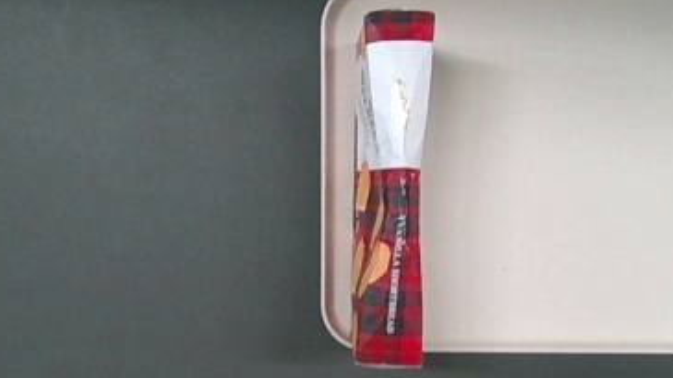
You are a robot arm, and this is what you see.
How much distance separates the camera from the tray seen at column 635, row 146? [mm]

~504 millimetres.

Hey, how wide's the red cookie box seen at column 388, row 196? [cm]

~4.5 centimetres.

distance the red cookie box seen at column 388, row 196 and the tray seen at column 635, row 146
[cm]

~19.0 centimetres.

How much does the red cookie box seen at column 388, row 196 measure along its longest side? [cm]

~22.5 centimetres.

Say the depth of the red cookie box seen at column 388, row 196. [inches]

~18.1 inches.

